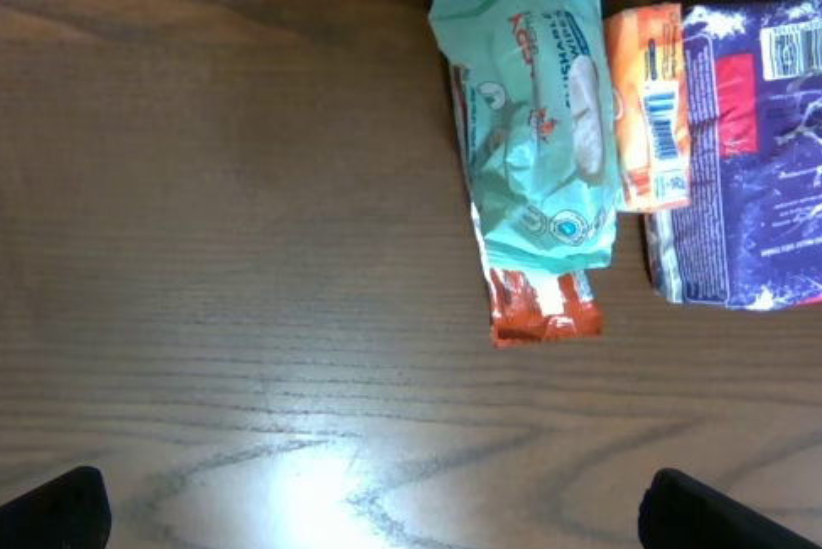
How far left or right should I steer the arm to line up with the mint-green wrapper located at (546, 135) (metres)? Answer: 0.062 m to the right
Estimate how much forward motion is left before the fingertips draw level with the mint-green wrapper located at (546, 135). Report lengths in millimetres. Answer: 129 mm
